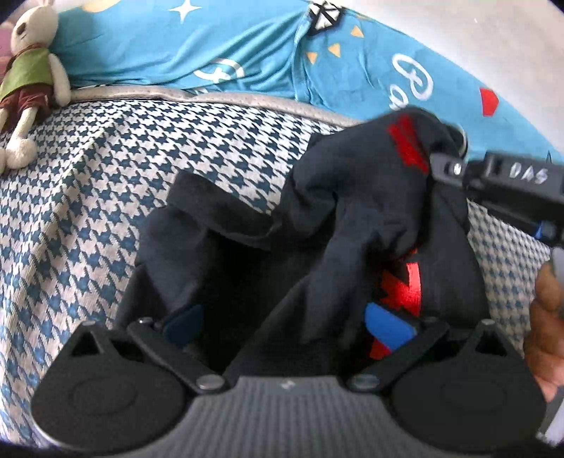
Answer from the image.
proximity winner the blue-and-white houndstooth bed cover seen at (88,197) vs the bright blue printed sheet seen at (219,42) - the blue-and-white houndstooth bed cover
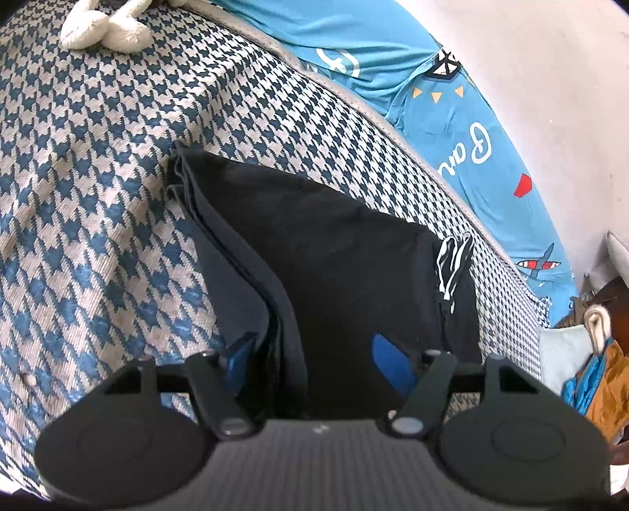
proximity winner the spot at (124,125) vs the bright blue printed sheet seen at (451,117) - the spot at (124,125)
